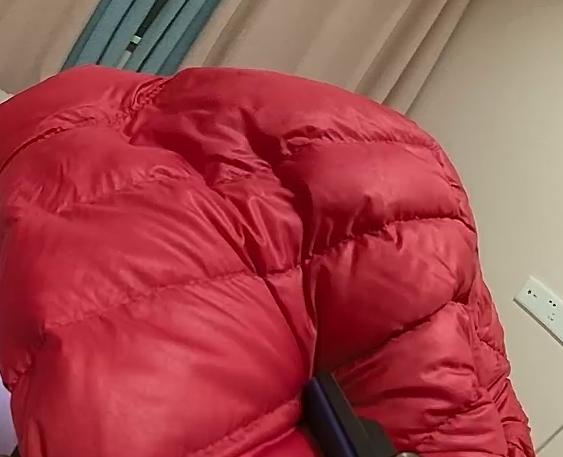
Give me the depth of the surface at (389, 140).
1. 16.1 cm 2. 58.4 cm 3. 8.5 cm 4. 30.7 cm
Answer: 1. 16.1 cm
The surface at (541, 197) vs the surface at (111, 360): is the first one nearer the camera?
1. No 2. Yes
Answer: 1. No
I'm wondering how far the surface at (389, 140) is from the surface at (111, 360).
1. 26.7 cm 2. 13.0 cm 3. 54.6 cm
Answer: 2. 13.0 cm
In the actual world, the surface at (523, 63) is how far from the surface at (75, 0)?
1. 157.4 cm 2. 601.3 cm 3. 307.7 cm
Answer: 1. 157.4 cm
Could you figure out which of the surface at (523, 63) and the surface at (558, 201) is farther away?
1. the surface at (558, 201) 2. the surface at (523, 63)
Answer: 2. the surface at (523, 63)
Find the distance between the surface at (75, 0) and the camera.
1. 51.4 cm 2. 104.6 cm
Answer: 2. 104.6 cm
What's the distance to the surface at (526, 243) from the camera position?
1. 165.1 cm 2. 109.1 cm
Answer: 2. 109.1 cm
